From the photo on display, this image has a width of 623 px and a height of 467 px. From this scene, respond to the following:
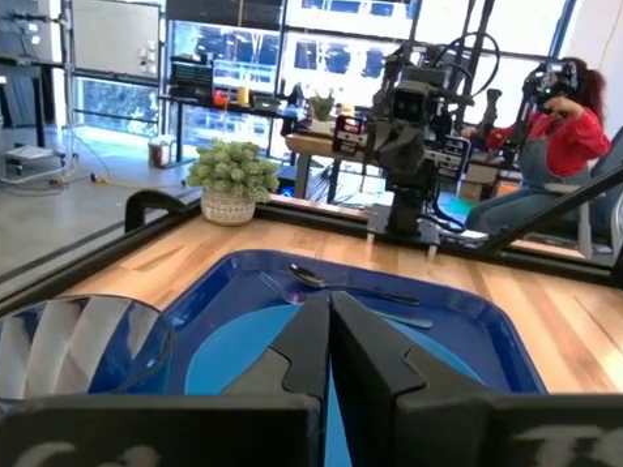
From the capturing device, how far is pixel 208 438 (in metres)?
0.036

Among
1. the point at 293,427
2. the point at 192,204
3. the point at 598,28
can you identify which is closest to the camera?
the point at 293,427

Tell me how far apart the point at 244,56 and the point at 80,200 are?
1908 mm

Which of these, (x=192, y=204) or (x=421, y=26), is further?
(x=421, y=26)

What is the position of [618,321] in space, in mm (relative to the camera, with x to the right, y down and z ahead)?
(413, 119, 589)

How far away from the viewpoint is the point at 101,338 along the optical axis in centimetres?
24.1

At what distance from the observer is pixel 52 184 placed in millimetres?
2953

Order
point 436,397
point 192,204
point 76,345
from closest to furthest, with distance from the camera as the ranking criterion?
point 436,397 < point 76,345 < point 192,204

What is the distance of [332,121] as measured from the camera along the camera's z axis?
8.524 feet

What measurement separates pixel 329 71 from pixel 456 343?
3.515 metres

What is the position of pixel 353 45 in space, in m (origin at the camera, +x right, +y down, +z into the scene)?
(0.344, -1.578, 3.564)

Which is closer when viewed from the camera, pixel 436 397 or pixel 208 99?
pixel 436 397

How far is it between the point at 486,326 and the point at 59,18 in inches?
162.75

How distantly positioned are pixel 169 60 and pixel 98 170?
120.2 centimetres

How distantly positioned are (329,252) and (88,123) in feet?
13.731

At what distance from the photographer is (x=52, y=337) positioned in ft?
0.737

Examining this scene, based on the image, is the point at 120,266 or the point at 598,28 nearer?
the point at 120,266

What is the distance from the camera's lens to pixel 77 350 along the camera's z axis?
23.6cm

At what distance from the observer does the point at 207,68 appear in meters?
3.663

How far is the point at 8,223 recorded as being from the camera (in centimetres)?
220.8

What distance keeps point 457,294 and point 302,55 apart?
11.496 feet

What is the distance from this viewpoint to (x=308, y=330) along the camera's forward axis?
8.1 centimetres

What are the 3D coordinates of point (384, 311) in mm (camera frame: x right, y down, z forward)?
(86, 93, 509)
